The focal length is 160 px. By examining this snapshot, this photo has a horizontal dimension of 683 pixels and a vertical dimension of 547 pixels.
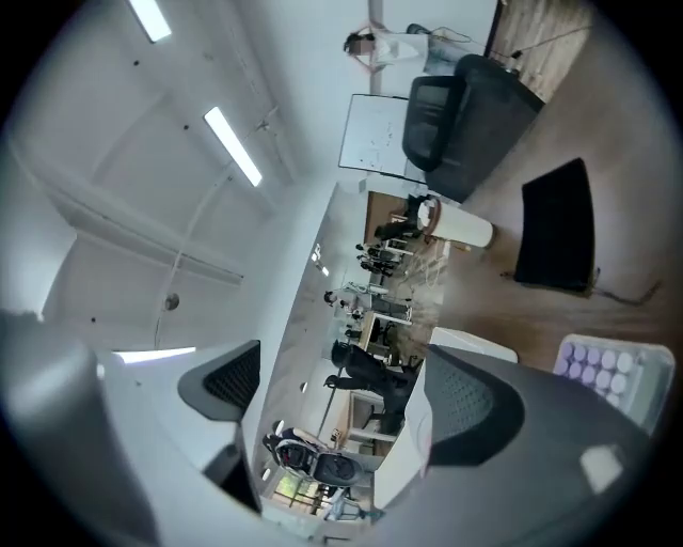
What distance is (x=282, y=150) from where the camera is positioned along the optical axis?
2511 mm

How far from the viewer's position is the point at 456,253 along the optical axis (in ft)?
1.553

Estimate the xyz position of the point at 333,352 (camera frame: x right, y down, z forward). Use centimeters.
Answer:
(-7.4, 69.9, 127.5)

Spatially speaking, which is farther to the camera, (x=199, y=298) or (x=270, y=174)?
(x=270, y=174)

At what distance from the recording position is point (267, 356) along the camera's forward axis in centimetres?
248.1

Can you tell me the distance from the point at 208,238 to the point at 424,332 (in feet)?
11.079

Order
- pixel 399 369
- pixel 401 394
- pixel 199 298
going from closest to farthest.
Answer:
pixel 401 394 → pixel 399 369 → pixel 199 298

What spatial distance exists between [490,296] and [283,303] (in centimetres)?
283.7

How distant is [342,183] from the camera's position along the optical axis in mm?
3330

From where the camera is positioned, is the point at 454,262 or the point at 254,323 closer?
the point at 454,262

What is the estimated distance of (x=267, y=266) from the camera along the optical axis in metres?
2.888

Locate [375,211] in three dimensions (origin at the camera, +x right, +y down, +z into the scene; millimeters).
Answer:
(902, -1602, 4224)

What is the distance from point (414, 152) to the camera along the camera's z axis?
1.598 ft

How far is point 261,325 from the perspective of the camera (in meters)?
2.621

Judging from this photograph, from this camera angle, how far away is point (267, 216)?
124.88 inches

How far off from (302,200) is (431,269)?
281.3 cm

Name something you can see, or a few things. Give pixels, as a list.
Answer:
- calculator (612, 370)

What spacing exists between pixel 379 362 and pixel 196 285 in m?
2.764
